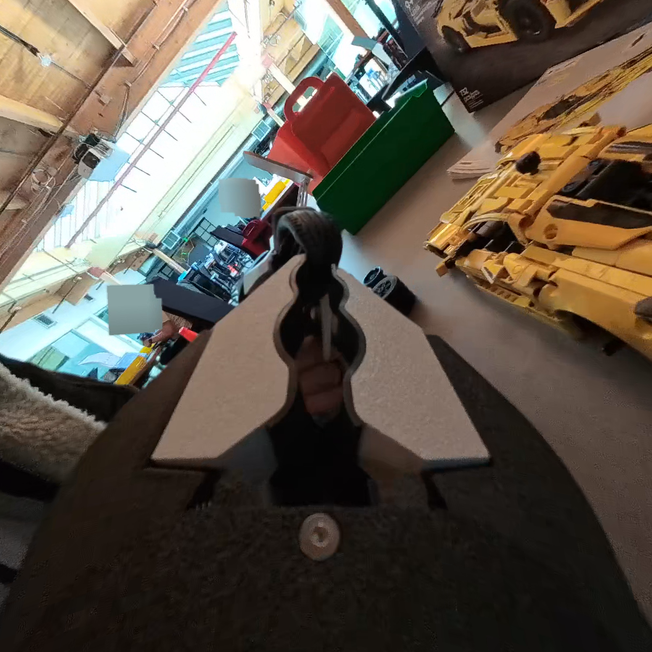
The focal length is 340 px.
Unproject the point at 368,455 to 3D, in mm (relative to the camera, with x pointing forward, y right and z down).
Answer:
(73, 9, 27)

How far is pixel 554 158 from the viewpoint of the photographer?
0.197 meters

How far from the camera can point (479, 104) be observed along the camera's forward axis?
554mm

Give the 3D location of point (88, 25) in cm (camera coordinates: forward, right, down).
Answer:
(354.2, -264.1, -336.2)

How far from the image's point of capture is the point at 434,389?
0.080 meters

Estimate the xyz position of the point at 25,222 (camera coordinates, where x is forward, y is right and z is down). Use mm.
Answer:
(4419, -4003, -1398)

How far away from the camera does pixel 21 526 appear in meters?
0.271

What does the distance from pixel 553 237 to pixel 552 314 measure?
4.3 cm

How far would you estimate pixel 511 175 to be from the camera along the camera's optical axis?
0.220 metres

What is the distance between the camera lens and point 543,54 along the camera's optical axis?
42.8cm

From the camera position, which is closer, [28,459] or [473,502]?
[473,502]

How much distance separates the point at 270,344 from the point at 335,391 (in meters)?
0.169

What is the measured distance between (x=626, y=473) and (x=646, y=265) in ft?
0.281

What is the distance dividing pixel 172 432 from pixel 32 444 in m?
0.300

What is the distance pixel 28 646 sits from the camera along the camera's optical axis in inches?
1.69

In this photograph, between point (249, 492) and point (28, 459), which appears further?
point (28, 459)

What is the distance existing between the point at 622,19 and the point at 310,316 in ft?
1.602

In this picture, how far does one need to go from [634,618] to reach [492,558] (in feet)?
0.063

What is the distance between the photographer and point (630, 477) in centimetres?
14.2

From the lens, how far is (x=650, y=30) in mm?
314
